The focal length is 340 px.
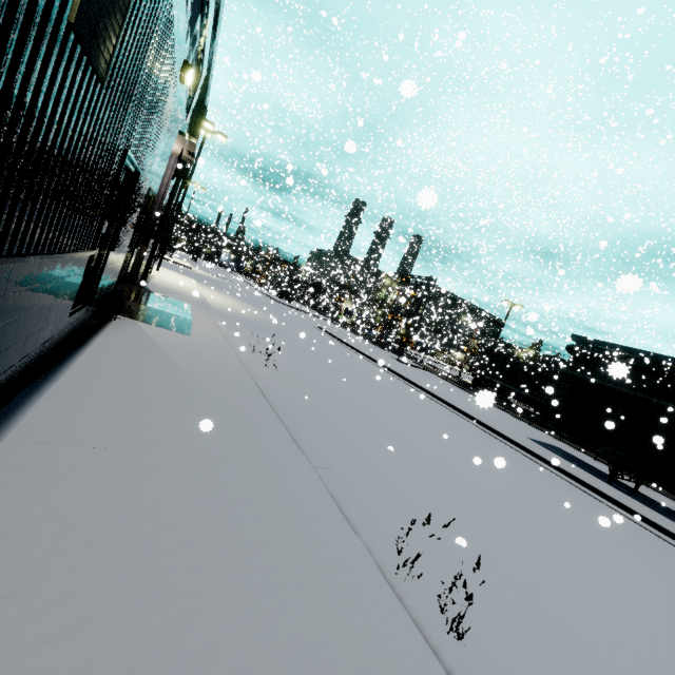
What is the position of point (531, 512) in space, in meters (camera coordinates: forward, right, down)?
(7.59, 4.35, 3.92)

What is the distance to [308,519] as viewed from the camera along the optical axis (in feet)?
12.4

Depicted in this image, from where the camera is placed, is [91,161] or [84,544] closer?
[84,544]

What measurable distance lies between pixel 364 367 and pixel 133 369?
1435cm

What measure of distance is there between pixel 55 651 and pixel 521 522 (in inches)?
295

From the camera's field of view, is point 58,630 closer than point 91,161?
Yes

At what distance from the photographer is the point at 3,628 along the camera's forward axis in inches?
73.2

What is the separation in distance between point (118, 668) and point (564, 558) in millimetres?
7048

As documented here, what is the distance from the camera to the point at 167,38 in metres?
4.80

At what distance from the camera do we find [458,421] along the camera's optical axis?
581 inches

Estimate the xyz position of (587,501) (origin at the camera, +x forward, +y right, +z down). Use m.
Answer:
(10.42, 7.73, 5.06)

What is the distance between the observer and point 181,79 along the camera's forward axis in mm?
6785

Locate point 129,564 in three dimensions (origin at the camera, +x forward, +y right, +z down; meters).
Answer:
(2.48, -1.53, 1.67)

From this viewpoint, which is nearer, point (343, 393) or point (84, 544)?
point (84, 544)

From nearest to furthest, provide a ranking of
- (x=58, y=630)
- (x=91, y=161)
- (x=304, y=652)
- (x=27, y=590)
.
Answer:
(x=58, y=630) → (x=27, y=590) → (x=304, y=652) → (x=91, y=161)

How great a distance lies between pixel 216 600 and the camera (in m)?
2.48

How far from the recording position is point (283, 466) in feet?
15.3

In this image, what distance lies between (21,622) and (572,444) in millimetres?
25483

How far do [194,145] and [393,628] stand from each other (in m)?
11.6

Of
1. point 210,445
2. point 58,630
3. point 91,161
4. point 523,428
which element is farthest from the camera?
point 523,428

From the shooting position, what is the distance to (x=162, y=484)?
3.42 meters

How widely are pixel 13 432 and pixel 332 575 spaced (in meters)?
3.38

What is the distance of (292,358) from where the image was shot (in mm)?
13734
